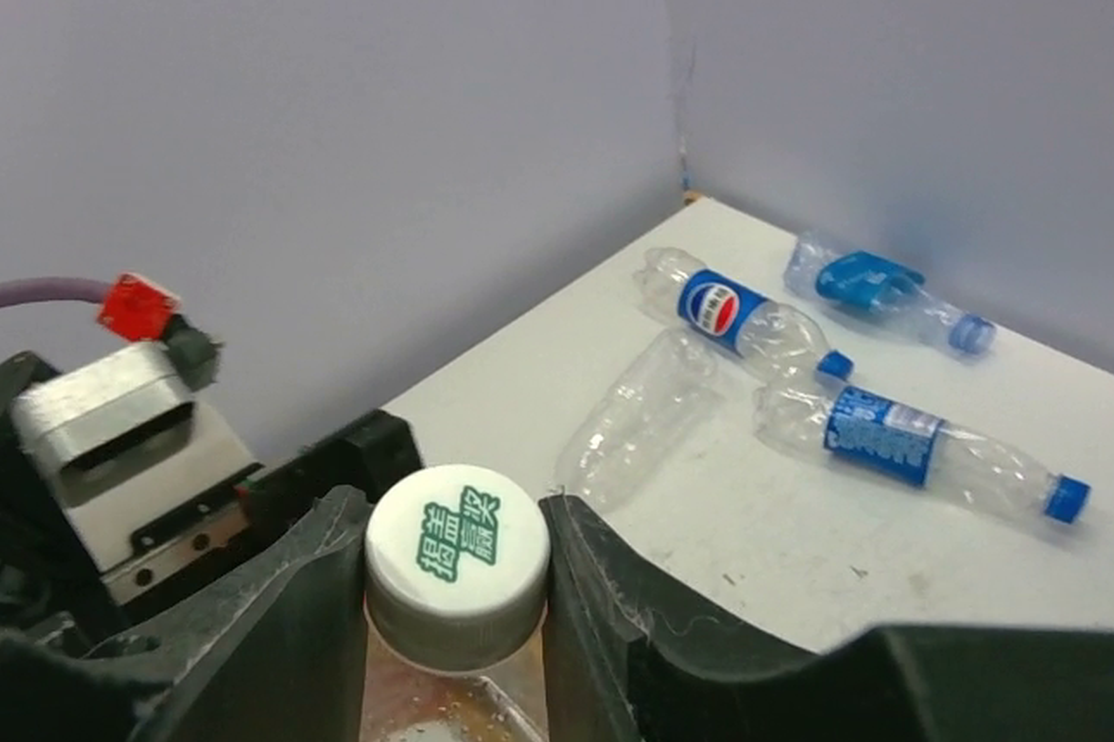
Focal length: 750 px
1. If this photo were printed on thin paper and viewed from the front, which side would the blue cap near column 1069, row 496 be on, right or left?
Right
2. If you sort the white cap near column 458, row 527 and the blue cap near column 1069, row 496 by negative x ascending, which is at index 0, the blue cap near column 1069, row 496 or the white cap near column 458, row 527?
The blue cap
